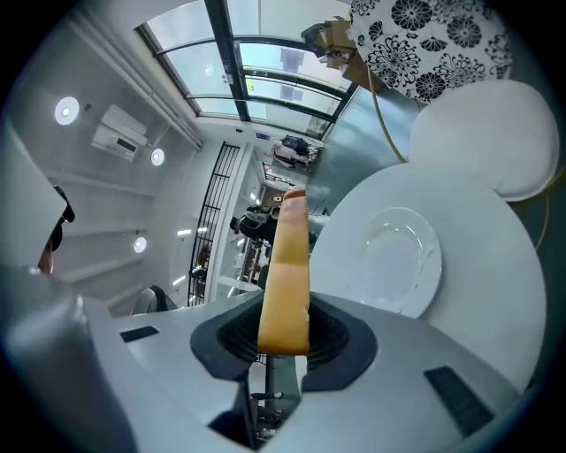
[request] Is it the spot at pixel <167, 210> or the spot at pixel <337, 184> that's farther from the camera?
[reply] spot at pixel <167, 210>
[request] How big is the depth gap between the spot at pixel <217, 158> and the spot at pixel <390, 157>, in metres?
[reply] 3.60
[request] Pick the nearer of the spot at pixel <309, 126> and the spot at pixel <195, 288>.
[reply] spot at pixel <309, 126>
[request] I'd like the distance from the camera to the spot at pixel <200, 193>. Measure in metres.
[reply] 4.65
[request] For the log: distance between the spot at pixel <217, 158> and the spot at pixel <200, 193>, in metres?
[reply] 1.50
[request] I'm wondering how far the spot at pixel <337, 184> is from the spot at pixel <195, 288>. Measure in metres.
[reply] 6.27
